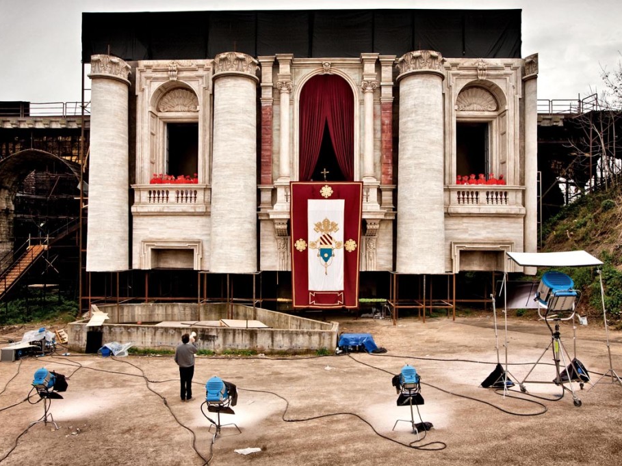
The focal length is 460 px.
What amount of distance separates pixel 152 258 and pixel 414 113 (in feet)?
50.4

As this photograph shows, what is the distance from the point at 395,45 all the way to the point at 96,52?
16.4 m

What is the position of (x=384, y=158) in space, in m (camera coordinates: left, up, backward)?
(-3.81, 3.86, -23.65)

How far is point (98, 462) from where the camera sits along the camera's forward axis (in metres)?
8.25

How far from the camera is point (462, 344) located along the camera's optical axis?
17.2m

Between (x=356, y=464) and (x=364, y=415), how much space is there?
2.25 metres

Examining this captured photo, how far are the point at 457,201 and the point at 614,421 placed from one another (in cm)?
1541

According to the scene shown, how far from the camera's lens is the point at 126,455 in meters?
8.47

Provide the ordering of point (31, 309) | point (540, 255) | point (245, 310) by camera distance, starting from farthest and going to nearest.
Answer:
point (31, 309)
point (245, 310)
point (540, 255)

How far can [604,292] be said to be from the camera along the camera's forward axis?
66.1ft

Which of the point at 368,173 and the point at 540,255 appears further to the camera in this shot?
the point at 368,173

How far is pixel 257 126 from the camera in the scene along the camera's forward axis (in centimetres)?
2450

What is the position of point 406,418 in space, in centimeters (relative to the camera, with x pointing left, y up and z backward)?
(-200, -390, -964)

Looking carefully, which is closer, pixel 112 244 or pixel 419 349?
pixel 419 349

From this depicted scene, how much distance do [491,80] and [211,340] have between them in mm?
19175

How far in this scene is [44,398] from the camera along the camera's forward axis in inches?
379

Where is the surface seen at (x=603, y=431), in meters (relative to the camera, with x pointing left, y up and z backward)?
(-5.55, -3.77, -8.70)

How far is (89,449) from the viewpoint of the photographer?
8.78m

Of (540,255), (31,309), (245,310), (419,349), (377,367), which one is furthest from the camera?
(31,309)

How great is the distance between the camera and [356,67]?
23998mm

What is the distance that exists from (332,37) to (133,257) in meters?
15.8

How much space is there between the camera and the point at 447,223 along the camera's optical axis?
23338 mm
